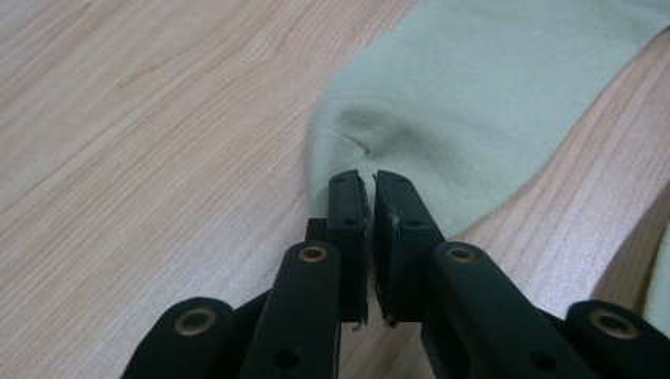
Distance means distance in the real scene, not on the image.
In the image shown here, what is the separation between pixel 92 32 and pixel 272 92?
10.4 cm

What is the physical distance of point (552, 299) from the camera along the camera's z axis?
0.324 ft

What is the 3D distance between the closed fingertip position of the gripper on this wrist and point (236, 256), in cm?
4.5

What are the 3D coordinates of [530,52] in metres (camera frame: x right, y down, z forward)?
(0.075, -0.053, 0.132)

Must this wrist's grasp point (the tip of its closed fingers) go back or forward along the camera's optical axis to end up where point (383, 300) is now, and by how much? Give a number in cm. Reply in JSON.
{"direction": "back", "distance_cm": 3.0}

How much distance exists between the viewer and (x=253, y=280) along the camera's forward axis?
11.0 centimetres

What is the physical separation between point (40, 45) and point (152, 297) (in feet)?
0.483

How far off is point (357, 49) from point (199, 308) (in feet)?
0.389

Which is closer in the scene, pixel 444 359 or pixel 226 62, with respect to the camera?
pixel 444 359

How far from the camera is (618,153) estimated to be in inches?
4.44

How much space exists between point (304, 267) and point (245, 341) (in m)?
0.017

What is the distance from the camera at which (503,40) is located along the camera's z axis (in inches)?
5.34

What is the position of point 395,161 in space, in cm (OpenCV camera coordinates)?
(1.8, -0.8, 10.3)

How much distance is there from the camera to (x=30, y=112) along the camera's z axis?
0.495ft

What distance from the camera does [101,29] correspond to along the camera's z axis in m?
0.167

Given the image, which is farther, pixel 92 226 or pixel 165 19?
pixel 165 19

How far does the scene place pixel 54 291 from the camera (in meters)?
0.117

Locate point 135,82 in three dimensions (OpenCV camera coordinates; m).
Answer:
(-0.088, -0.047, 0.150)

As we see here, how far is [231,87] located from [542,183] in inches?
4.81

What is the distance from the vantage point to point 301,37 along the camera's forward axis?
148 mm

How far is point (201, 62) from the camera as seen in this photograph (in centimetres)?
15.0

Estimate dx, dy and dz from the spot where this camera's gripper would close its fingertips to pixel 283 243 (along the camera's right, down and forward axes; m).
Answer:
(-0.027, 0.011, 0.000)

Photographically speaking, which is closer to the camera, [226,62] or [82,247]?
[82,247]

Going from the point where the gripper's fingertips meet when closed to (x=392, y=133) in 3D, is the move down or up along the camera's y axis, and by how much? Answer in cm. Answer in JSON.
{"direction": "up", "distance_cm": 2.4}

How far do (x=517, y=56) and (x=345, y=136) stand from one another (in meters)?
0.081

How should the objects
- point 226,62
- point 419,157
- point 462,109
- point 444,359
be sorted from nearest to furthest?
1. point 444,359
2. point 419,157
3. point 462,109
4. point 226,62

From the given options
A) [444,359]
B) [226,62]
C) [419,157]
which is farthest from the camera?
[226,62]
